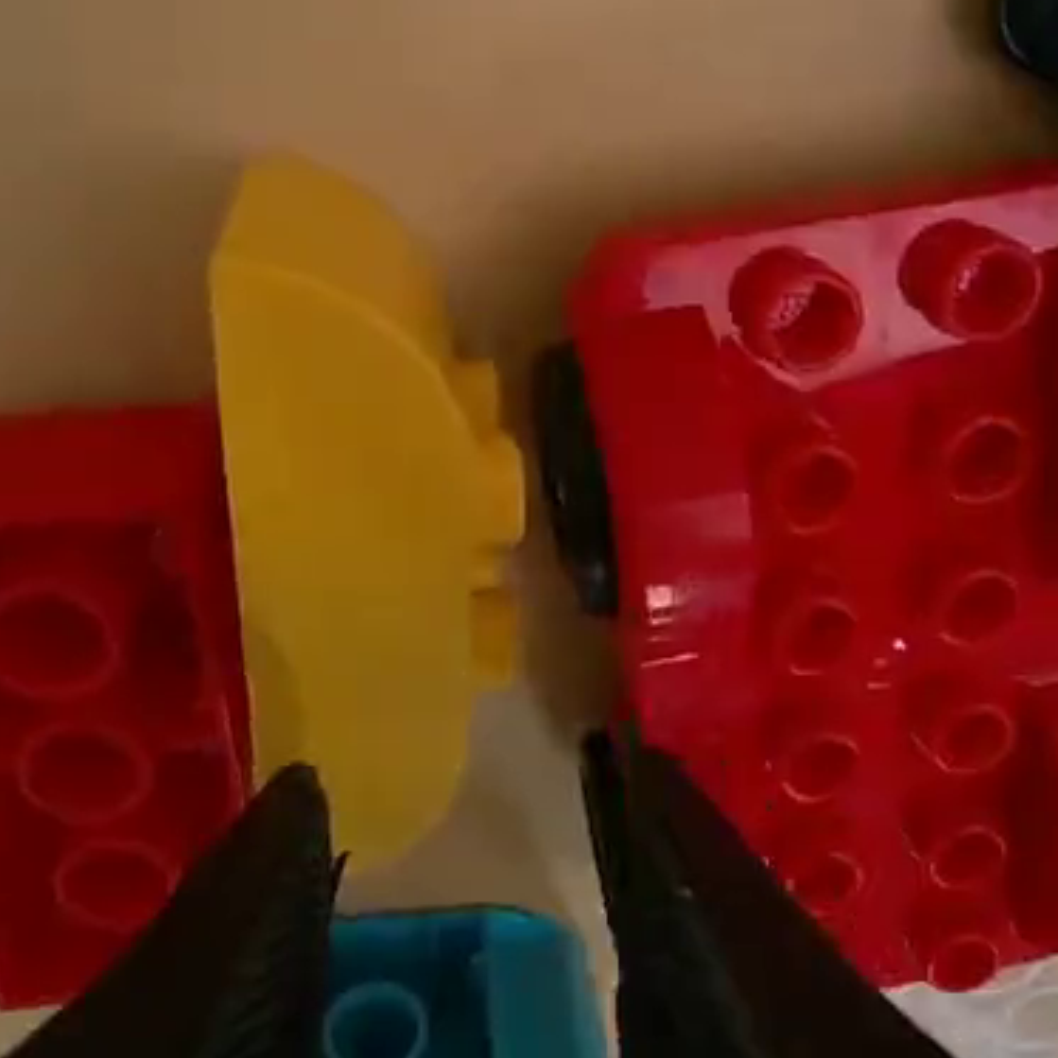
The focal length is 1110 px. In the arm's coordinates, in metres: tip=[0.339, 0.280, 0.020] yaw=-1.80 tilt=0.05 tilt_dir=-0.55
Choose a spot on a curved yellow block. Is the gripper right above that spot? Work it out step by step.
Curved yellow block: pixel (353, 517)
Going straight down, the gripper lands at: (476, 753)
Offset right in the picture ≈ -0.010 m
Offset up in the picture ≈ 0.025 m
Picture right, in the arm's axes = (cos(yaw), sin(yaw)) = (cos(-1.80), sin(-1.80)) = (-0.227, -0.974)
Picture up, in the arm's axes = (-sin(yaw), cos(yaw)) = (0.974, -0.227)
Move = offset right × picture right + offset up × picture up = -0.010 × (-0.227, -0.974) + 0.025 × (0.974, -0.227) = (0.027, 0.004) m
Goal = tip + move = (0.339, 0.280) + (0.027, 0.004) = (0.366, 0.284) m
Length of the move = √(0.027² + 0.004²) = 0.027 m
Lined up (within 0.02 m)? 0.027 ≥ 0.02, so no
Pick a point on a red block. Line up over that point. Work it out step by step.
Red block: pixel (63, 713)
Going straight down, the gripper lands at: (476, 753)
Offset right in the picture ≈ -0.037 m
Offset up in the picture ≈ 0.004 m
Picture right, in the arm's axes = (cos(yaw), sin(yaw)) = (cos(-1.80), sin(-1.80)) = (-0.227, -0.974)
Picture up, in the arm's axes = (-sin(yaw), cos(yaw)) = (0.974, -0.227)
Move = offset right × picture right + offset up × picture up = -0.037 × (-0.227, -0.974) + 0.004 × (0.974, -0.227) = (0.012, 0.035) m
Goal = tip + move = (0.339, 0.280) + (0.012, 0.035) = (0.351, 0.315) m
Length of the move = √(0.012² + 0.035²) = 0.037 m
Lined up to begin with (within 0.02 m)? 0.037 ≥ 0.02, so no
